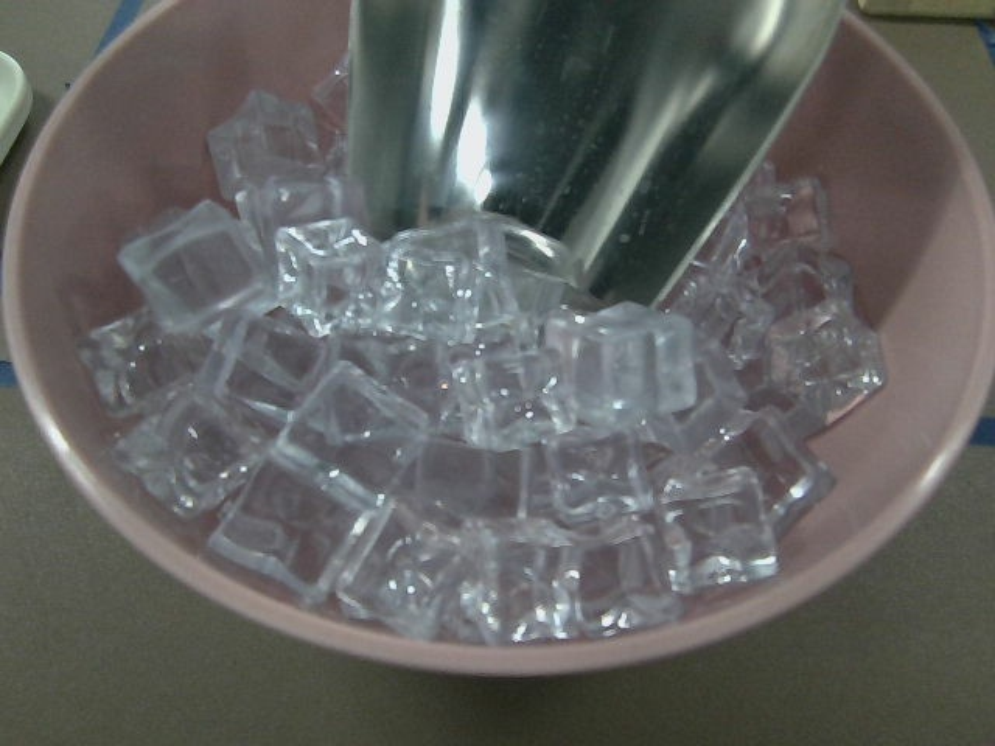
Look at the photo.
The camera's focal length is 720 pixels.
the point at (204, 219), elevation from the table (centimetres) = 7.1
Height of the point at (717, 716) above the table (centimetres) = 0.0
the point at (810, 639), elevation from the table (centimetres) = 0.0
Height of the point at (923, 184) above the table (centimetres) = 8.6
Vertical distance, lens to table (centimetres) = 20.9
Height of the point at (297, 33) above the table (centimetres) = 7.7
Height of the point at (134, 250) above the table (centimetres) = 7.1
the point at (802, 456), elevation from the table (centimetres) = 5.5
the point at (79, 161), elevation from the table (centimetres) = 8.7
